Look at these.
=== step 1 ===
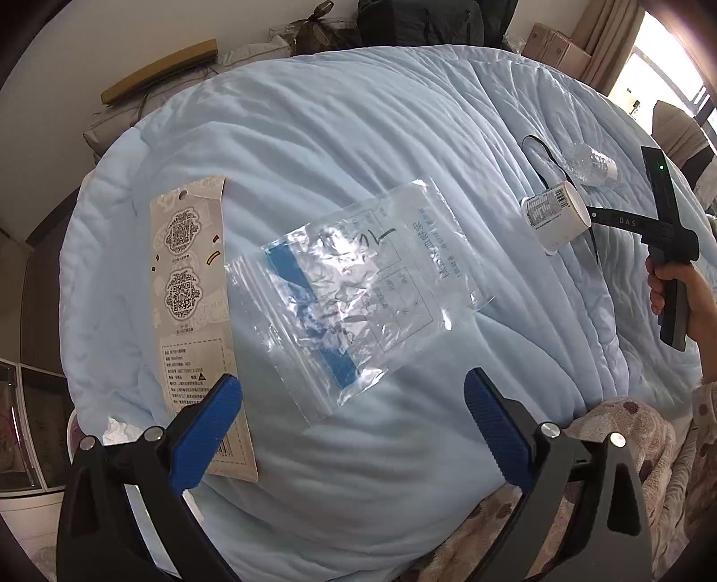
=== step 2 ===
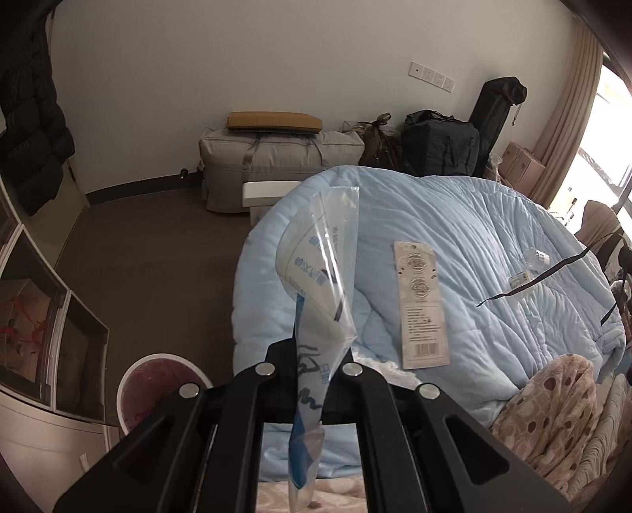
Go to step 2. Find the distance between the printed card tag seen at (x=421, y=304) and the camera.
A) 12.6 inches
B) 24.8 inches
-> A
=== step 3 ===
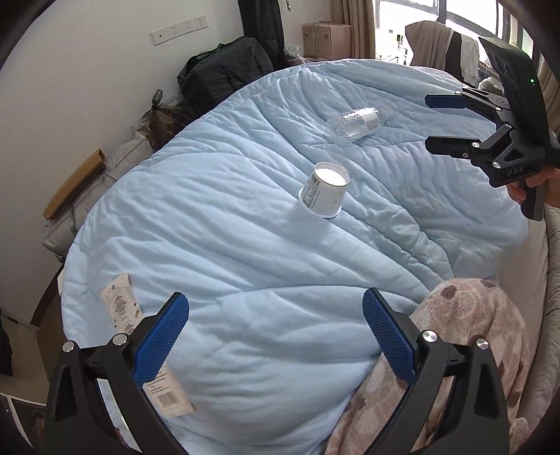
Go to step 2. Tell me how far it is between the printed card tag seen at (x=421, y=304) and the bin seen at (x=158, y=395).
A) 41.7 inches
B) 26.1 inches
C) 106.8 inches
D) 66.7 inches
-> B
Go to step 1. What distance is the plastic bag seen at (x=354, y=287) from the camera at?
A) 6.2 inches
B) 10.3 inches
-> A
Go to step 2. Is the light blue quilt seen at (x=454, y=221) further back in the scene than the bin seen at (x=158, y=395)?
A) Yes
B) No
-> B
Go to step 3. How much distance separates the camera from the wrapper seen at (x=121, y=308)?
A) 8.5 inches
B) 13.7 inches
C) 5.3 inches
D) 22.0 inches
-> A
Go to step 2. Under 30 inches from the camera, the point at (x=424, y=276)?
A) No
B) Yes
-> B
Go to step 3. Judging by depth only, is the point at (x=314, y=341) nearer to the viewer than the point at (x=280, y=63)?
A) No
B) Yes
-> B
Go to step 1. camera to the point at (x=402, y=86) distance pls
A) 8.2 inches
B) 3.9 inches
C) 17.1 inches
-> A
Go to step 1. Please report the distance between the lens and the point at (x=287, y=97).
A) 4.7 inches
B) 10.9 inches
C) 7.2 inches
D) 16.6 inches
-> C
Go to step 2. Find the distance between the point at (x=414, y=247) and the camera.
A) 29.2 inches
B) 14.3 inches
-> B
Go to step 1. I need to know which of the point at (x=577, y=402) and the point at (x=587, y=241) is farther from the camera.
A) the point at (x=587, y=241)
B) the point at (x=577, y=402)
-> A
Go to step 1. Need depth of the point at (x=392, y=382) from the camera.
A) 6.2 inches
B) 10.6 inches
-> A
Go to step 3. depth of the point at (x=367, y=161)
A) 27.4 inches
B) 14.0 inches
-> B
